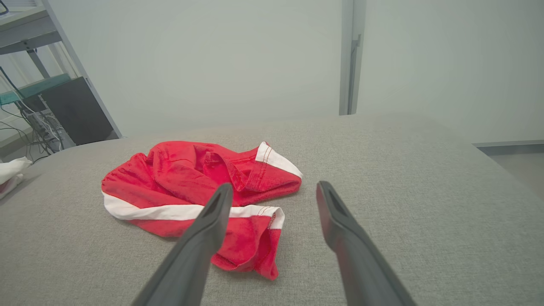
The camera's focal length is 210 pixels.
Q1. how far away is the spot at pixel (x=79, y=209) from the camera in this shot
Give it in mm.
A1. 326

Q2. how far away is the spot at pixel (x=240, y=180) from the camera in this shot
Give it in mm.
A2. 285

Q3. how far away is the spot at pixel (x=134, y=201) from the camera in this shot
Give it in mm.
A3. 281

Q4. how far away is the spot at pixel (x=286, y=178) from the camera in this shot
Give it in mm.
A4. 272

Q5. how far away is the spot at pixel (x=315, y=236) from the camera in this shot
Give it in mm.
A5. 238

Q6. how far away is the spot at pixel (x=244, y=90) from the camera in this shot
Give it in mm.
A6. 783

